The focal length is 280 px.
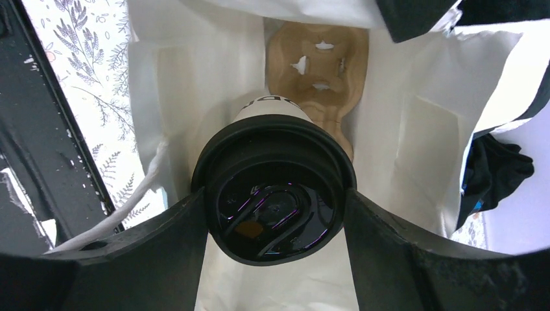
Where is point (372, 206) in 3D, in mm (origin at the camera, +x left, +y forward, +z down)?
(-38, 112, 19)

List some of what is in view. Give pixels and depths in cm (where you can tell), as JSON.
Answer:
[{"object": "coffee cup", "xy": [272, 188], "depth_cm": 13.6}, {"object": "pulp carrier", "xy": [318, 58], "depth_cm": 23.9}, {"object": "open paper bag", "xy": [181, 84]}]

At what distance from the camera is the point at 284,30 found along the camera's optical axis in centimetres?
22.6

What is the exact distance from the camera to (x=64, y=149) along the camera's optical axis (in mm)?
305

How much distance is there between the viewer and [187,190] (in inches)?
6.19

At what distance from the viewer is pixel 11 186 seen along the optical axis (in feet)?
0.94

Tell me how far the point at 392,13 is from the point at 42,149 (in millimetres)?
357

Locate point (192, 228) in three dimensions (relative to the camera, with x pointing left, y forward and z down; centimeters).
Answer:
(3.5, 11.4, 2.8)

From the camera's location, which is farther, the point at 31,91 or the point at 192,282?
the point at 31,91

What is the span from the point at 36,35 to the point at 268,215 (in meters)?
0.32

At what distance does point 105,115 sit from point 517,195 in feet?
2.66

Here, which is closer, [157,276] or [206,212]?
[157,276]

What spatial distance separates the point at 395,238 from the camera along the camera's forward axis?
80 mm

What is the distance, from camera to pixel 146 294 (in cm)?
7.6

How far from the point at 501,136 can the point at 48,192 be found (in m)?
0.80

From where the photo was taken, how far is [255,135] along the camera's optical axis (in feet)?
0.44

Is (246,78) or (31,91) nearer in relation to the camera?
(246,78)

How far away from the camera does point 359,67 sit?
23.4 centimetres
